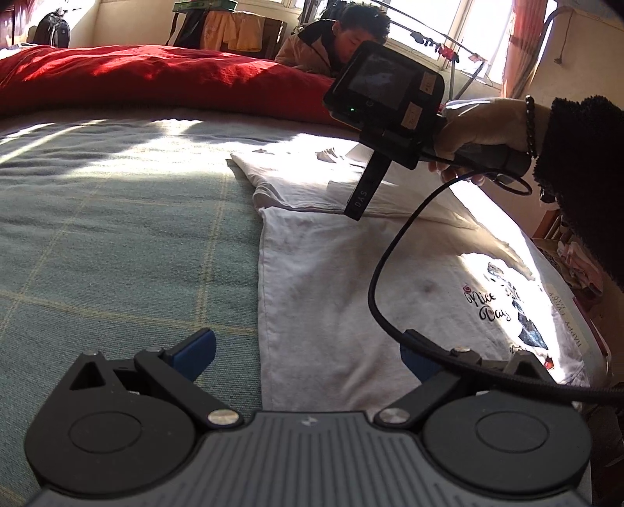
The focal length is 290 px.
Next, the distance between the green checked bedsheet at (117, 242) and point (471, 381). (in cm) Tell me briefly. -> About 26.3 cm apart.
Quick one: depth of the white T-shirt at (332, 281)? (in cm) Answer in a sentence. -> It's 24.9 cm away.
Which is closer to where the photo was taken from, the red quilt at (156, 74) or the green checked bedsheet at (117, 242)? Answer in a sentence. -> The nearer one is the green checked bedsheet.
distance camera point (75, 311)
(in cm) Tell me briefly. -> Around 15.3 cm.
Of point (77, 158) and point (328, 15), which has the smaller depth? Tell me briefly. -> point (77, 158)
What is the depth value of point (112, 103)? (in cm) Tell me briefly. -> About 48.4 cm.
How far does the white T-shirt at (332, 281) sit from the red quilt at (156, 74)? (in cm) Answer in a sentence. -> It's about 63.4 cm.
